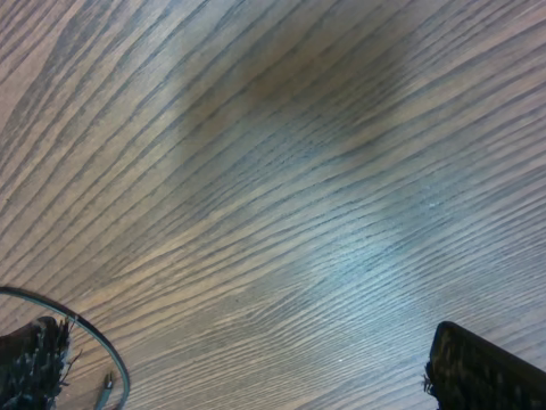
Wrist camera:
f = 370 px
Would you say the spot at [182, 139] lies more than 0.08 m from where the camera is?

yes

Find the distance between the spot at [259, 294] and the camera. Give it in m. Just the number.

0.240

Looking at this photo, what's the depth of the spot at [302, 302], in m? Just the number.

0.241

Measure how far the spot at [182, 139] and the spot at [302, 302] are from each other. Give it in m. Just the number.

0.128

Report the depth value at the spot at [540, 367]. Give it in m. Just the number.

0.254

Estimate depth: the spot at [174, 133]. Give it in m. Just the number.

0.193

